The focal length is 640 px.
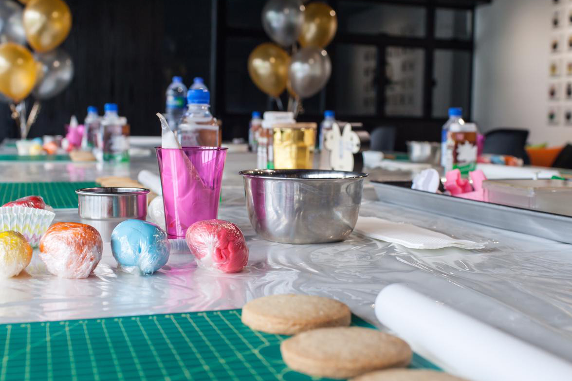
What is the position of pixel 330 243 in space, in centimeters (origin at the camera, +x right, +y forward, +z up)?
(6, 81, -7)

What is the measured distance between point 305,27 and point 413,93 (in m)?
2.84

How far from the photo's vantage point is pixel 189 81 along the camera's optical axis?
21.3 feet

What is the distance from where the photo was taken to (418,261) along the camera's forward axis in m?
0.72

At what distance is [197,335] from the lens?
45cm

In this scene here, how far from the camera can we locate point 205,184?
0.77 meters

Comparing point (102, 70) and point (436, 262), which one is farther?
point (102, 70)

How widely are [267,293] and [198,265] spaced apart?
0.13 m

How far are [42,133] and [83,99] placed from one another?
48cm

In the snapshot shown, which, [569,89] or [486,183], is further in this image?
[569,89]

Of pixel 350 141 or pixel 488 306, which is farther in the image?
pixel 350 141

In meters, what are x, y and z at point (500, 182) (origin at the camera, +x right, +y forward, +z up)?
(0.32, 0.97, 0.01)

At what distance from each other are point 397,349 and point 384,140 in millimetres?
5198

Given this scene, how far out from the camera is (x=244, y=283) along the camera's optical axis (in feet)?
2.00

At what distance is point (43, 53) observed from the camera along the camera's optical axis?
488cm

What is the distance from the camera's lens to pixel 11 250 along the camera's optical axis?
597 millimetres

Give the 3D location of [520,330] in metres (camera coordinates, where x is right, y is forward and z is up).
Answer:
(0.16, 0.44, -0.10)

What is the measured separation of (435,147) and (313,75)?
2114mm

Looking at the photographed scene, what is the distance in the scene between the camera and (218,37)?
6428 mm

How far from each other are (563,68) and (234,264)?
6.39 m

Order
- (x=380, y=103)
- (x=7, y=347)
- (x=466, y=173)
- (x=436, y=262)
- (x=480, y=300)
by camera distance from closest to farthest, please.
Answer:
1. (x=7, y=347)
2. (x=480, y=300)
3. (x=436, y=262)
4. (x=466, y=173)
5. (x=380, y=103)

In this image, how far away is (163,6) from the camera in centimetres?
596

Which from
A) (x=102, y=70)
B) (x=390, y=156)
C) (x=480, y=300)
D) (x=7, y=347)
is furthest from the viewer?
(x=102, y=70)
